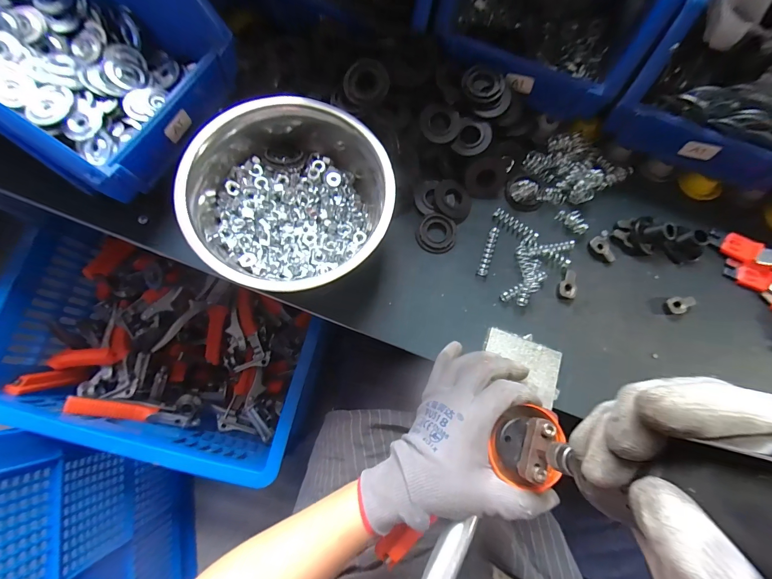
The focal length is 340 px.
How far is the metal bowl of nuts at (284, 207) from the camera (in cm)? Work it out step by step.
Opposite edges: (172, 194), (396, 194)
Real size: about 21.4 cm
Size in the image = 396 - 172 = 224 px
Distance = focal length * real size / size in the image = 340 * 21.4 / 224 = 32.5 cm
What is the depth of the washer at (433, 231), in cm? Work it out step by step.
Opposite edges: (416, 233), (456, 233)
Real size: about 4.3 cm
Size in the image = 456 - 416 = 40 px
Distance = focal length * real size / size in the image = 340 * 4.3 / 40 = 36.5 cm
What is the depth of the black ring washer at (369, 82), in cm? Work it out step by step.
Opposite edges: (366, 57), (366, 106)
Real size: about 4.6 cm
Size in the image = 106 - 57 = 49 px
Distance = focal length * real size / size in the image = 340 * 4.6 / 49 = 31.9 cm
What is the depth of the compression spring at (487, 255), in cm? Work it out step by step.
Opposite edges: (496, 226), (480, 277)
Real size: about 5.7 cm
Size in the image = sqrt((496 - 480)^2 + (277 - 226)^2) = 53 px
Distance = focal length * real size / size in the image = 340 * 5.7 / 53 = 36.6 cm
